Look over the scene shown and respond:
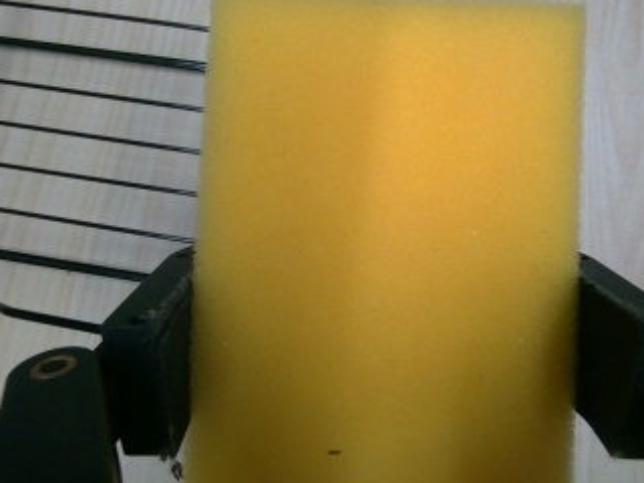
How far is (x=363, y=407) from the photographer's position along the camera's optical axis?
7.0cm

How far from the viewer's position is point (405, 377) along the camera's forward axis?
69mm

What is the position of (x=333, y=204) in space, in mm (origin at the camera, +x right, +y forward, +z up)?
(2, 68, 6)

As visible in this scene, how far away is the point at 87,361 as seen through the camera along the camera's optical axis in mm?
65

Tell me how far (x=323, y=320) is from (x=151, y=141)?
176 mm

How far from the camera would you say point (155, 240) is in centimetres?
20.6

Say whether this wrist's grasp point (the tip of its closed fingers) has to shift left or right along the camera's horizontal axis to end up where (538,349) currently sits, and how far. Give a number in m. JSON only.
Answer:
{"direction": "right", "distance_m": 0.023}

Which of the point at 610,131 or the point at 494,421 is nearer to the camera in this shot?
the point at 494,421

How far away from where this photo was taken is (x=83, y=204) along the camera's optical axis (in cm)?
21.0

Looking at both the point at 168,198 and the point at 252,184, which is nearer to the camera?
the point at 252,184

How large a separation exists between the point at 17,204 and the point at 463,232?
0.727ft

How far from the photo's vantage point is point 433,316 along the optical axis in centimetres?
6.9

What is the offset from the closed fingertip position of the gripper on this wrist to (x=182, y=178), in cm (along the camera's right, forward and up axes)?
(-7.9, 9.6, 3.8)

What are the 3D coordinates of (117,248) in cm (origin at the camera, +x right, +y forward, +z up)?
(-9.5, 20.6, -0.3)

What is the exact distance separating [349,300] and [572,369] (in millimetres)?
44

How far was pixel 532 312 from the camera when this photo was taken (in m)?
0.071

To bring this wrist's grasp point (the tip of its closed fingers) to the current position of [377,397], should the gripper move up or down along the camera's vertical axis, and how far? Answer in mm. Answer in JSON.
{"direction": "down", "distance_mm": 17}

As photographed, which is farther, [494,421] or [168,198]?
[168,198]

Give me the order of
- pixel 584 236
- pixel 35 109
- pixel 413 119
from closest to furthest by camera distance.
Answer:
pixel 413 119 < pixel 584 236 < pixel 35 109

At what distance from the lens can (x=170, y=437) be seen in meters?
0.071

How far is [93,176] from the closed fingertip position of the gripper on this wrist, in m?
0.162

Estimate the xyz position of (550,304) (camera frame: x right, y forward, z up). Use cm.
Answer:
(3.9, 7.2, -1.1)

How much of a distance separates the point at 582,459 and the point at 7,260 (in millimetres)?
274

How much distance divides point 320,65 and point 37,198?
19.9 centimetres

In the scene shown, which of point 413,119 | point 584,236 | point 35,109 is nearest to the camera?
point 413,119

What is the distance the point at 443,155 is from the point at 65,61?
226 millimetres

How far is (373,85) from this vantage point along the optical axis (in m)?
0.067
